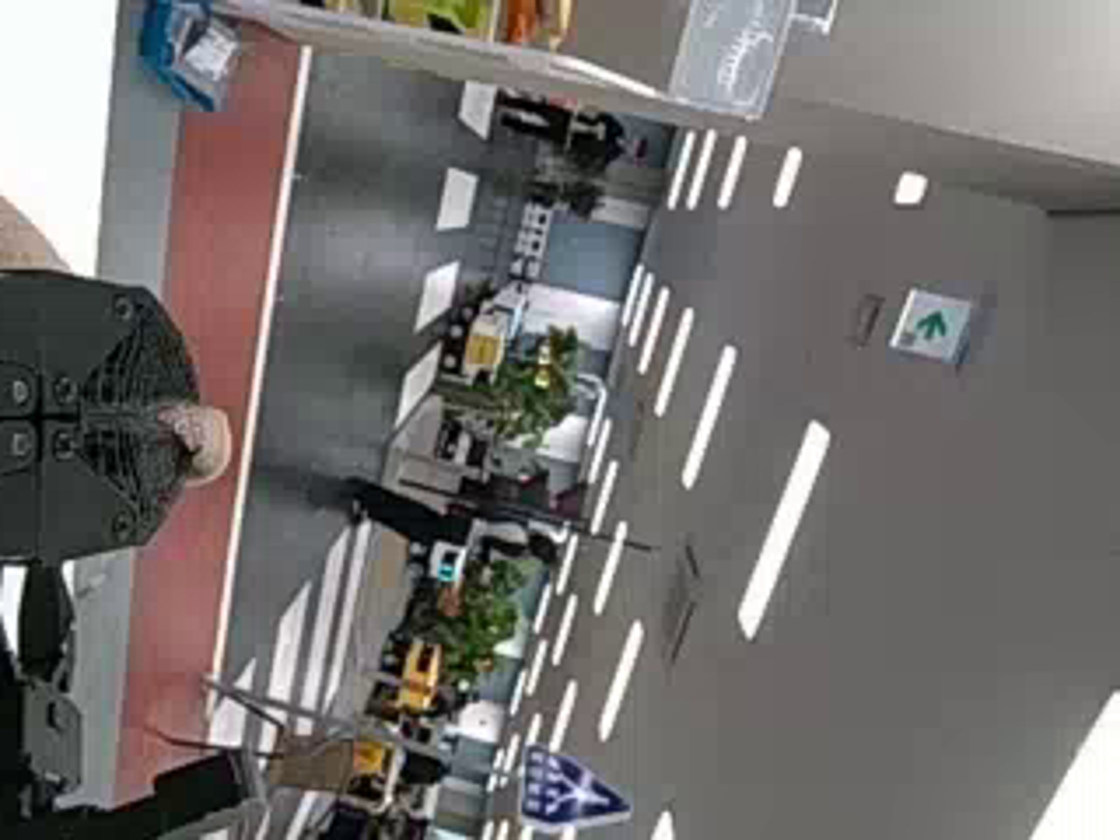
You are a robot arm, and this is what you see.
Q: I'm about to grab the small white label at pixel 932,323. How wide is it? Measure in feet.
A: 0.8
